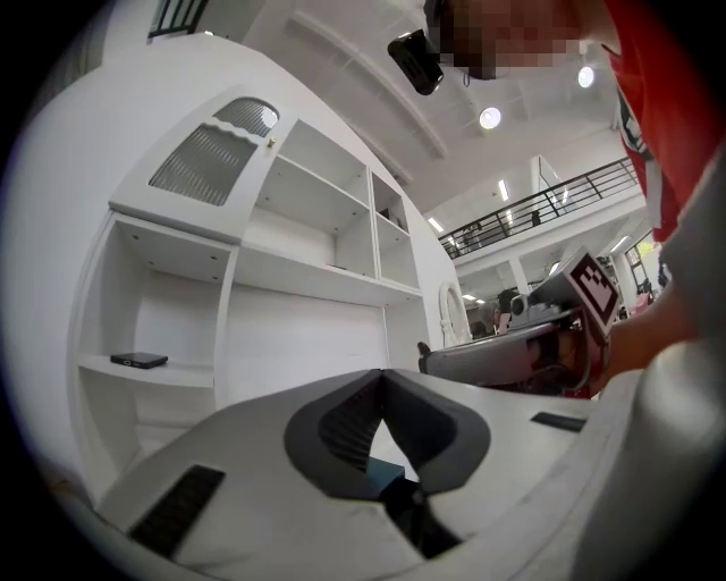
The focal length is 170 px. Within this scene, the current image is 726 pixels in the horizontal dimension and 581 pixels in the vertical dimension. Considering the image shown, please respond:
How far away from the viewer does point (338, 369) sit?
2.031 feet

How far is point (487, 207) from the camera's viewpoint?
4838 mm

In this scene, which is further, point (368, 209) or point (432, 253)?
point (432, 253)

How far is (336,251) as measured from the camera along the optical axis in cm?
75.2

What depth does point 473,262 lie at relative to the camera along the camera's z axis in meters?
3.721

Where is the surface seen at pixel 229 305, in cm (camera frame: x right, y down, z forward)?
(-39.7, 4.6, 41.7)

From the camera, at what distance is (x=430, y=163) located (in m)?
4.615

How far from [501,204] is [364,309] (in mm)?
6745

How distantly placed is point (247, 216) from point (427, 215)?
6281mm

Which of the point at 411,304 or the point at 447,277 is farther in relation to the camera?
the point at 447,277

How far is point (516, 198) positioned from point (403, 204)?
6767mm

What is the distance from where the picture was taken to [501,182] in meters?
4.244

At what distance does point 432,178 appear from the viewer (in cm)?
483.8

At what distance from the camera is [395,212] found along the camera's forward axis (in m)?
0.898

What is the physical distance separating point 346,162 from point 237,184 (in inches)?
23.35

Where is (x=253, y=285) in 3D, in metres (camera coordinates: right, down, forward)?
(-0.349, -0.015, 0.471)

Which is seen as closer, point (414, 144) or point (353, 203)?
point (353, 203)
